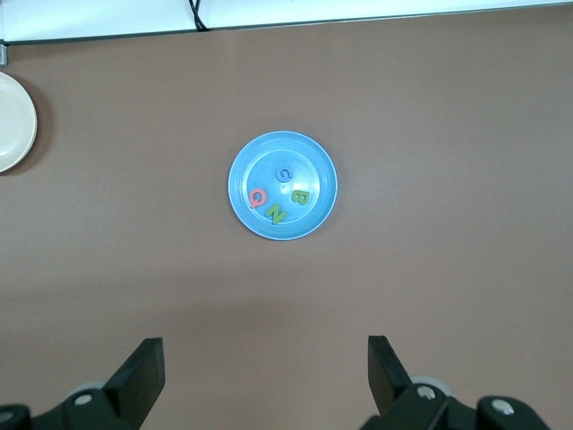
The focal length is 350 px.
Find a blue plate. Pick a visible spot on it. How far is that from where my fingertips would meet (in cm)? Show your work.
Where the fingertips would meet: pixel (265, 342), depth: about 16.4 cm
Blue plate: pixel (283, 184), depth: about 64.8 cm
Forward = object depth - fingertip depth = 64.8 - 16.4 = 48.4 cm
Right of the fingertips: about 0.1 cm
Down from the fingertips: about -12.0 cm
Total distance = sqrt(forward^2 + right^2 + down^2) = sqrt(48.4^2 + 0.1^2 + (-12.0)^2) = 49.9 cm
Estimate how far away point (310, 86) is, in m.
0.654
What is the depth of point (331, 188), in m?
0.631
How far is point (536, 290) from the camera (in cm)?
63.6
